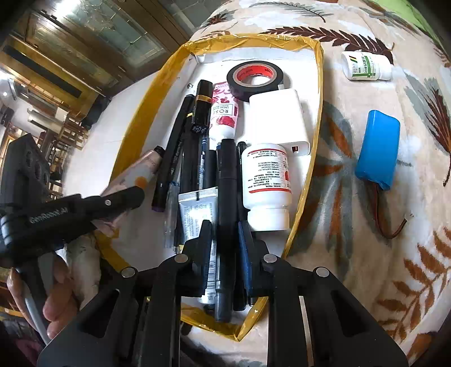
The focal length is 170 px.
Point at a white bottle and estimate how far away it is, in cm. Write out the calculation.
Pixel: (267, 187)
Edges: (243, 187), (290, 186)
Span in the image = √((290 - 243)² + (187 - 186)²) = 47 px
Real span ≈ 3.2 cm
Depth = focal length · real span / span in the image = 170 · 3.2 / 47 = 11.6 cm
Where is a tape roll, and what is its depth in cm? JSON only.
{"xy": [240, 89], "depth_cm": 15.4}
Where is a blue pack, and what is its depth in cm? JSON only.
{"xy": [371, 159], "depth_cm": 9.7}
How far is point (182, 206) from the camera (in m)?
0.15
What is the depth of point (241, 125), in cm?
17.0
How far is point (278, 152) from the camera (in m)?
0.12
